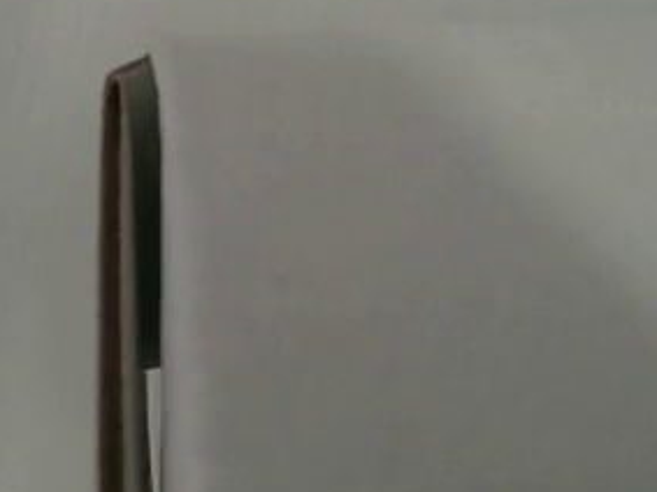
Work out how far the spot at pixel (124, 35) is from the camera's viewpoint.
(A) 114mm
(B) 163mm
Answer:
B
Distance of the spot at pixel (5, 270) from the lens?
(A) 175mm
(B) 123mm
Answer:
A
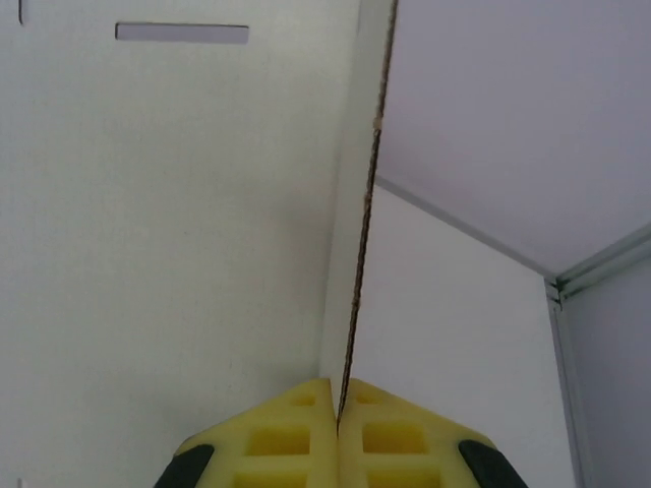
Work out how far the spot at pixel (436, 392) is from the camera's viewpoint.
(A) 250mm
(B) 401mm
Answer:
B
Distance of the spot at pixel (522, 184) from the lens?
(A) 504mm
(B) 949mm
(C) 1789mm
(D) 3371mm
Answer:
A
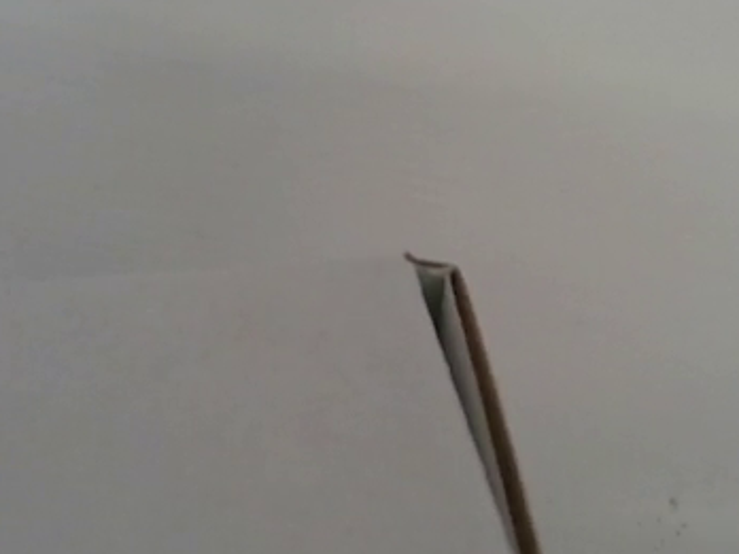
Work out how far the spot at pixel (506, 20) is from the camera's viewpoint.
(A) 589mm
(B) 323mm
Answer:
B
Distance of the spot at pixel (536, 440) from the lens?
(A) 478mm
(B) 254mm
Answer:
B
